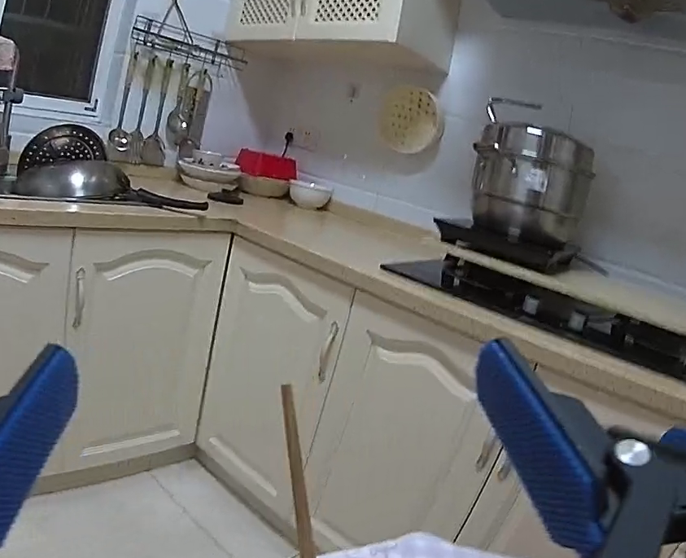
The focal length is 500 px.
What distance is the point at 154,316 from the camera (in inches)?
45.68

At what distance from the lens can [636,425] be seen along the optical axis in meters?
0.699

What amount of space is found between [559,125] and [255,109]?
115.8 cm

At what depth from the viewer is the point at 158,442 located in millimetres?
1308

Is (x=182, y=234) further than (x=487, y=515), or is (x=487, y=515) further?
(x=182, y=234)

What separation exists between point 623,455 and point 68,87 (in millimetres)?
1732

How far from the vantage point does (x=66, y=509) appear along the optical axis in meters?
1.064

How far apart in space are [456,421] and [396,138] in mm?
972

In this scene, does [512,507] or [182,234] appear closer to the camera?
[512,507]

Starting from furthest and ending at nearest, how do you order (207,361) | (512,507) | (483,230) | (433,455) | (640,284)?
(207,361), (640,284), (483,230), (433,455), (512,507)

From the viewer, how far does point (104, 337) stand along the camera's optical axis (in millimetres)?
1067

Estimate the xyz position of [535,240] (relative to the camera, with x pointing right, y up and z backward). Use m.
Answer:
(0.421, 0.072, -1.035)

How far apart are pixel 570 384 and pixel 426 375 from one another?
0.927ft

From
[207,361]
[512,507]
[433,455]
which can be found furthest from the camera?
[207,361]

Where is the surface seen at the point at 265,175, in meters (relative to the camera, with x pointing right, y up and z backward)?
(-0.274, 0.367, -1.747)

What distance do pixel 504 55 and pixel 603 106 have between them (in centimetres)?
34.3

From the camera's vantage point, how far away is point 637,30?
108.4 centimetres

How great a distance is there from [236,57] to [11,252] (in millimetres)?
1211

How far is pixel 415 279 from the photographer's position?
1.021m

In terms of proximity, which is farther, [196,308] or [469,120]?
[469,120]

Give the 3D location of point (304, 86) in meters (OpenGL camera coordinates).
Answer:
(-0.137, 0.734, -1.822)

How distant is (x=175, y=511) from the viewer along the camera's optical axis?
1.217 metres

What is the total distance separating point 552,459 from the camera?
0.278ft
